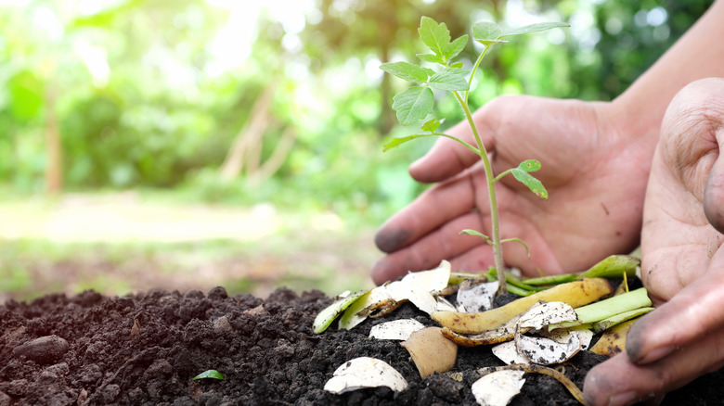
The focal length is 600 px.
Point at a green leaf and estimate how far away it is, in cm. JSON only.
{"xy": [532, 29], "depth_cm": 32.2}
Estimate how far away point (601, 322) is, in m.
0.35
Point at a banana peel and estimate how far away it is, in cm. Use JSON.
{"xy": [523, 304], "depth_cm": 37.2}
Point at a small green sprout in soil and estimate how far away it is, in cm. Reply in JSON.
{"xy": [459, 89], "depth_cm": 31.4}
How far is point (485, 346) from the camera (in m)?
0.35
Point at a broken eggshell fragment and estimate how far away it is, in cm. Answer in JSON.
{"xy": [365, 376], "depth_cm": 29.9}
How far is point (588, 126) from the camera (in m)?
0.51
